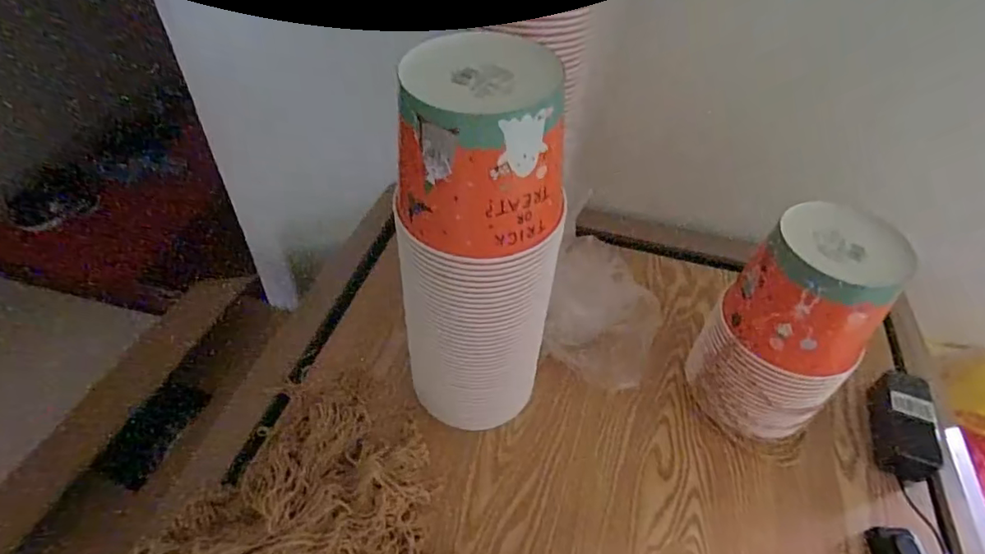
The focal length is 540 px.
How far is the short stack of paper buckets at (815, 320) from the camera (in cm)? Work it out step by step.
Endpoints: (867, 212), (733, 432)
Physical size: about 30.2 cm
Size in the image = sqrt((867 - 733)^2 + (432 - 212)^2) = 258 px
Distance = focal length * physical size / size in the image = 540 * 30.2 / 258 = 63.2 cm
